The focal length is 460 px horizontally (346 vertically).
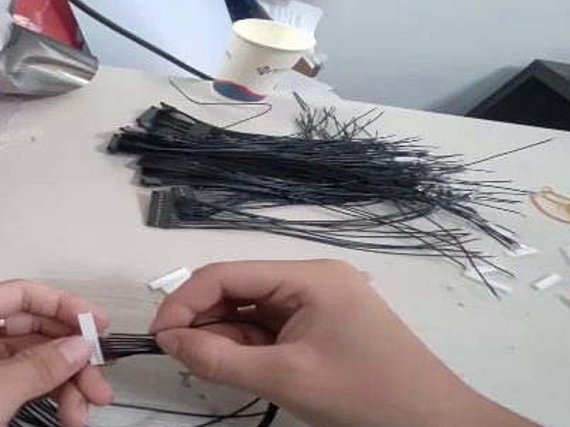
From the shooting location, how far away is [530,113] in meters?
1.30

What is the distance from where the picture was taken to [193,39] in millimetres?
626

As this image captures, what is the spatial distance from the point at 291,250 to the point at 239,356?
0.17 meters

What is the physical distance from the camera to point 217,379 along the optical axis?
0.17 m

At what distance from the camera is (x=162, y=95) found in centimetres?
42.6

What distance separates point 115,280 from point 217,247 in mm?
78

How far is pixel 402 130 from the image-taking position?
512mm

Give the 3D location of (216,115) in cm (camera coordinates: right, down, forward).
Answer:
(-6.0, -12.2, 43.9)

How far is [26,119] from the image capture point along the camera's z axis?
32.0cm

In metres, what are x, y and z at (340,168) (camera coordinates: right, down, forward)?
(0.038, -0.047, 0.411)

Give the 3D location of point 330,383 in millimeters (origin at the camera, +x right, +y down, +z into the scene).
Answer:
(12, 71, 166)

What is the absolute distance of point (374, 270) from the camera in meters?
0.36

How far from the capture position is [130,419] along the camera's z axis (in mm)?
202

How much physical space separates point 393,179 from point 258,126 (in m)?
0.12

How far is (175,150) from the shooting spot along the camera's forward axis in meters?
0.35
